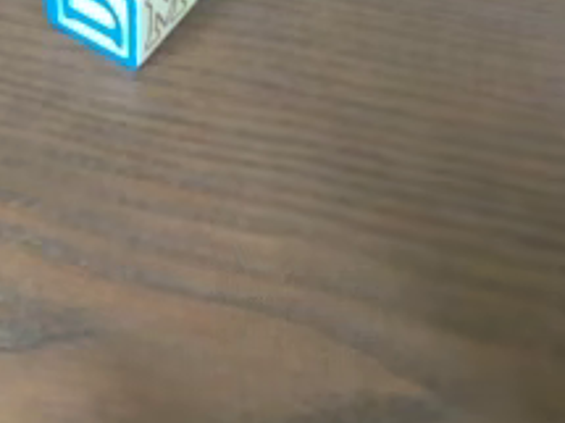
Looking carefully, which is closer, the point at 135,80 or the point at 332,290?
the point at 332,290

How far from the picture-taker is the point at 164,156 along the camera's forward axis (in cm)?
21.4

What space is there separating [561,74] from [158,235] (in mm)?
123

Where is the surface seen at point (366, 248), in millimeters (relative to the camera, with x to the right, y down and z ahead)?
(20, 9, 210)

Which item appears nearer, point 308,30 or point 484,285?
point 484,285

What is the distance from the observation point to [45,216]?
201mm

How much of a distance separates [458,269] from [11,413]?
0.110 meters

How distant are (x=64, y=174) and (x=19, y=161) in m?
0.012

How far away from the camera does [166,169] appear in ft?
0.696

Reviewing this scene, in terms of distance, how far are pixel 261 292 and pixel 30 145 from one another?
0.069 meters

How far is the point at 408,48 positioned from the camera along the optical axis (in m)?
0.242

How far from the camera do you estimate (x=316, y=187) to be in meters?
0.216

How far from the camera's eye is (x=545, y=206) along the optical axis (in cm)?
22.3

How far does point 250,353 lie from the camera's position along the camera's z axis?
19.2 centimetres

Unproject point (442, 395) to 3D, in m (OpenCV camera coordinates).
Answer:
(0.035, 0.041, 0.195)

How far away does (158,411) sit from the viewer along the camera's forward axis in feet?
0.600

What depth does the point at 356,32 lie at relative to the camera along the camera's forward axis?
242mm

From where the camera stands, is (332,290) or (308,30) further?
(308,30)

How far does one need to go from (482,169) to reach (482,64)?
1.37 inches

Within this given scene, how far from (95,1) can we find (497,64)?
0.367ft

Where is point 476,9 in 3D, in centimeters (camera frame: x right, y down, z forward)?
(5.5, -5.8, 25.3)
